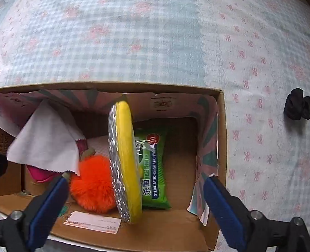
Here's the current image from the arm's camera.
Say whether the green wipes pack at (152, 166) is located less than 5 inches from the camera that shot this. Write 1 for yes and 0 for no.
0

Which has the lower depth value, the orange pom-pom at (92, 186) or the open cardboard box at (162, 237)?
The open cardboard box

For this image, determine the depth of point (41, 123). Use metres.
0.205 metres

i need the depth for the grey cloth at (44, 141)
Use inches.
8.1 inches

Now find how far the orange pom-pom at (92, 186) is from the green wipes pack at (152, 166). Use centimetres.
7.7 centimetres

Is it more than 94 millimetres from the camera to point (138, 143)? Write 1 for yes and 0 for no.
1

